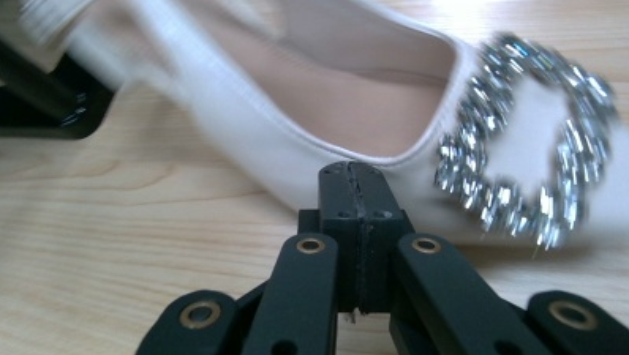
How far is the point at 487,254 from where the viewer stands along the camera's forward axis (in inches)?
4.65

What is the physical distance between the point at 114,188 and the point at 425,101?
0.153 meters

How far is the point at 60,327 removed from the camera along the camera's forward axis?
0.145m

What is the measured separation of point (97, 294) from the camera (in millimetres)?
148

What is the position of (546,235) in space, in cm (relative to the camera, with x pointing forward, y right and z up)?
(9.9, 6.8, -1.7)

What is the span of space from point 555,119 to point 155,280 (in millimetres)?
159

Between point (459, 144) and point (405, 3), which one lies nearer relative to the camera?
point (459, 144)

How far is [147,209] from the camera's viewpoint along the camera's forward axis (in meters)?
0.160

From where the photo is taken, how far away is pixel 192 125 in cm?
17.4

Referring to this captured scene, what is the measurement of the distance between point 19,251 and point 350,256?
17.5 cm

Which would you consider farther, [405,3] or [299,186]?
[405,3]

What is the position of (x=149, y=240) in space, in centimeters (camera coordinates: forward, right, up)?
(15.3, -7.3, -2.8)

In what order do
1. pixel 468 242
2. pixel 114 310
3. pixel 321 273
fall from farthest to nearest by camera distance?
pixel 114 310
pixel 468 242
pixel 321 273

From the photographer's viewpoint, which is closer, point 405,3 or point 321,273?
point 321,273

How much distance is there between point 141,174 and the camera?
169mm

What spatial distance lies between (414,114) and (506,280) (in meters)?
0.072

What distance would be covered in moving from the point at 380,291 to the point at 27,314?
0.161 meters

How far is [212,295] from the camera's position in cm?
6.2

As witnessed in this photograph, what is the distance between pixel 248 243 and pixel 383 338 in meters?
0.062

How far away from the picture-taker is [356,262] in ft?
0.260

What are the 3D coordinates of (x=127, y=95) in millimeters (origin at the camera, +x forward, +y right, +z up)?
(195, -106, 47)

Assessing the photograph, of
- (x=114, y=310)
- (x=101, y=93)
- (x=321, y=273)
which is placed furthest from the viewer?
(x=101, y=93)

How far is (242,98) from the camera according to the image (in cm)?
10.5
